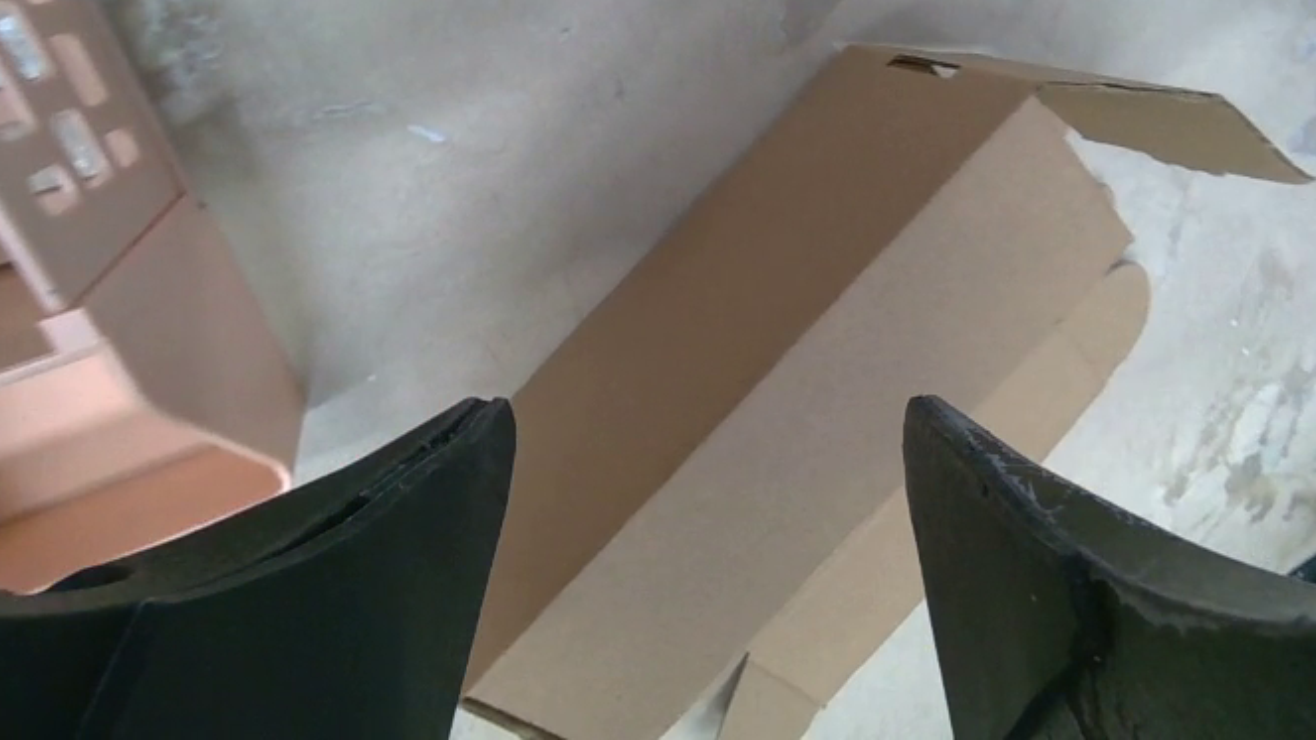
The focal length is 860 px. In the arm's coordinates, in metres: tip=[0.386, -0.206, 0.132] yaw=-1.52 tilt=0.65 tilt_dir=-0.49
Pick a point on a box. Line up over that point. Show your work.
Box: pixel (892, 264)
Where the gripper would land: (577, 255)
Gap right in the picture ≈ 0.048 m
Gap up in the picture ≈ 0.017 m
Picture right, in the arm's axes = (cos(yaw), sin(yaw)) = (cos(-1.52), sin(-1.52)) = (0.051, -0.999)
Picture up, in the arm's axes = (-sin(yaw), cos(yaw)) = (0.999, 0.051)
Move = gap right × picture right + gap up × picture up = 0.048 × (0.051, -0.999) + 0.017 × (0.999, 0.051) = (0.019, -0.047) m
Goal = tip + move = (0.386, -0.206) + (0.019, -0.047) = (0.405, -0.253) m
Distance to move = √(0.019² + (-0.047)²) = 0.051 m
Lined up before the move (within 0.02 m)? 0.051 ≥ 0.02, so no
